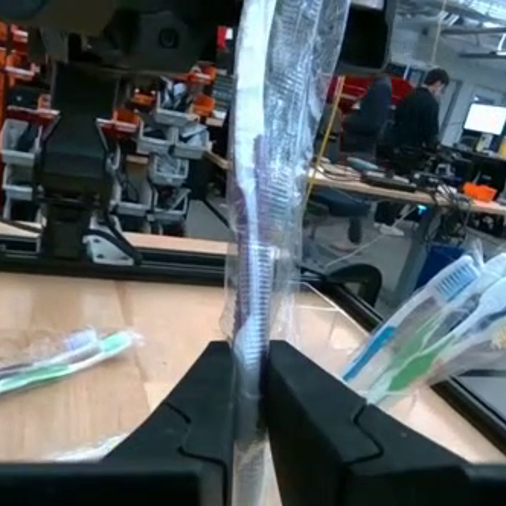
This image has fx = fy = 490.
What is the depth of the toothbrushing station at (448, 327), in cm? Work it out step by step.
True size ≈ 6.4 cm
Endpoints: (417, 291), (479, 364)
Size in the image = √((479 - 417)² + (364 - 291)²) = 96 px
Depth = focal length · true size / size in the image = 490 · 6.4 / 96 = 32.7 cm
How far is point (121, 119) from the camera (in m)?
2.11
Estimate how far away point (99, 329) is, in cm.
46.4
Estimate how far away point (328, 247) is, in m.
3.53
